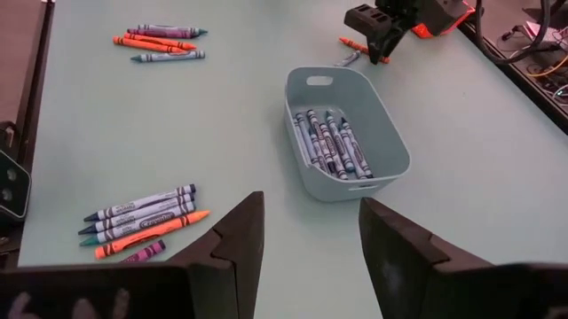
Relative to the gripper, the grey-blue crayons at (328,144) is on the right.
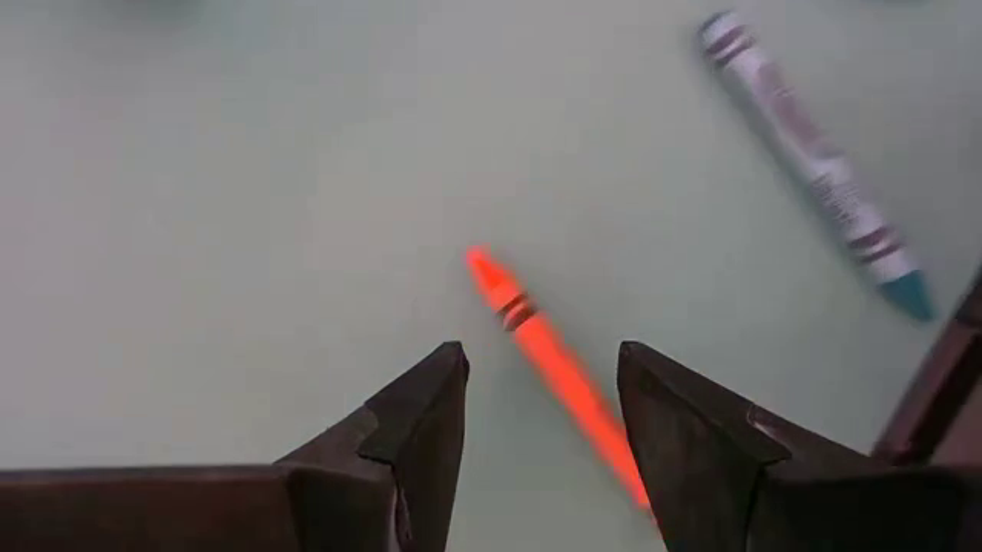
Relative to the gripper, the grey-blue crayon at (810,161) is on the right.
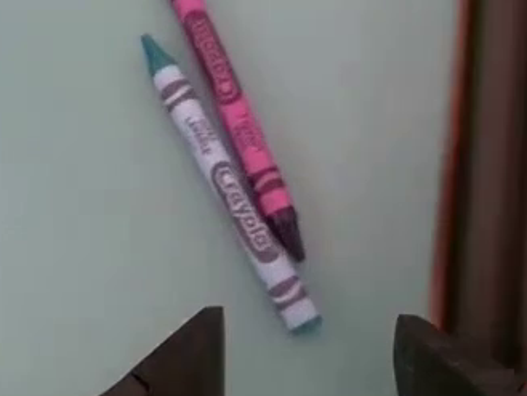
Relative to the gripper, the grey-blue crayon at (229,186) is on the left.
